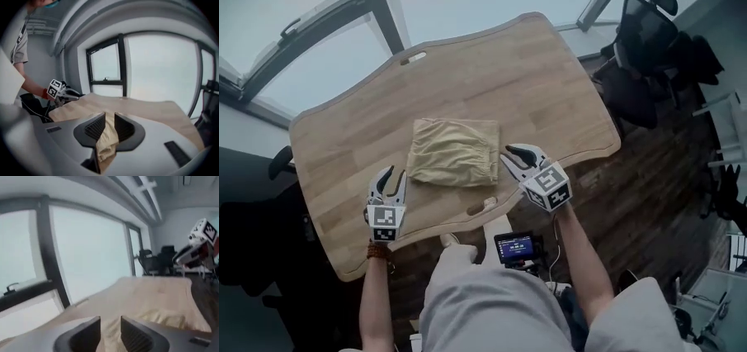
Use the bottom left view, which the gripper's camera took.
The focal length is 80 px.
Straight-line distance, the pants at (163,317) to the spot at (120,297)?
The distance of the pants at (163,317) from the spot at (120,297) is about 31.5 cm.
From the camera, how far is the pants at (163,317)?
The distance between the lens and the pants at (163,317) is 28.1 cm.
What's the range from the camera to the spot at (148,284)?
The spot at (148,284) lies at roughly 67.9 cm from the camera.
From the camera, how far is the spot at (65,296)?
The spot at (65,296) has a depth from the camera of 70.6 cm.
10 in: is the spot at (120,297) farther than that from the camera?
yes
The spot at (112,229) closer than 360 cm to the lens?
yes
